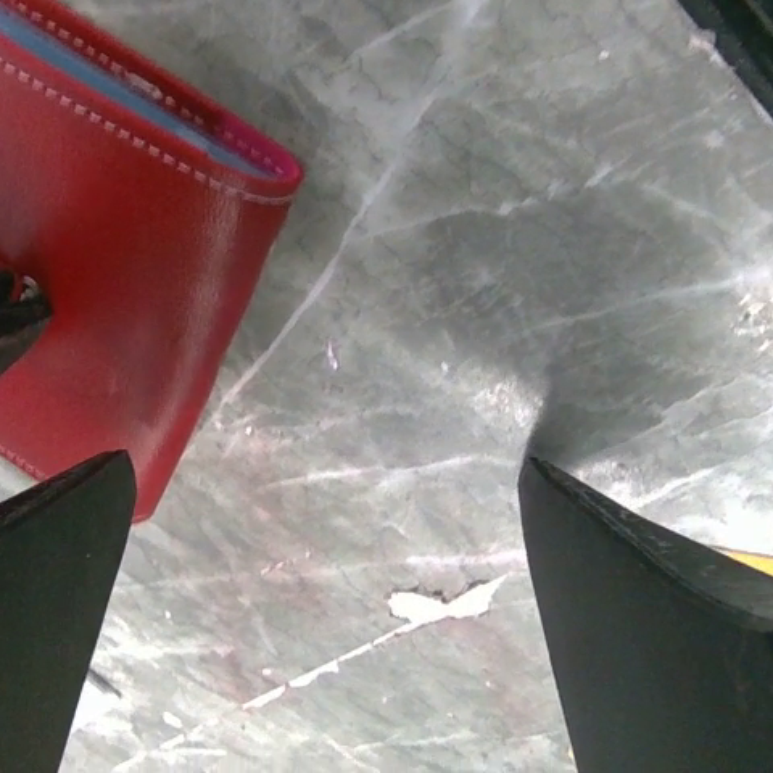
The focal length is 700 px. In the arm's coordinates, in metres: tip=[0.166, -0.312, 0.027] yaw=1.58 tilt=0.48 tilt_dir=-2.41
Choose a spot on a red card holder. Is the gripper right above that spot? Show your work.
Red card holder: pixel (57, 192)
Going straight down, the gripper lands at: (350, 431)
Error right in the image ≈ -0.054 m
Error up in the image ≈ 0.056 m
Image right, in the arm's axes = (cos(yaw), sin(yaw)) = (cos(1.58), sin(1.58)) = (-0.009, 1.000)
Image up, in the arm's axes = (-sin(yaw), cos(yaw)) = (-1.000, -0.009)
Move = error right × image right + error up × image up = -0.054 × (-0.009, 1.000) + 0.056 × (-1.000, -0.009) = (-0.056, -0.055) m
Goal = tip + move = (0.166, -0.312) + (-0.056, -0.055) = (0.110, -0.367) m
Length of the move = √((-0.056)² + (-0.055)²) = 0.078 m
Lined up (within 0.02 m)? 0.078 ≥ 0.02, so no
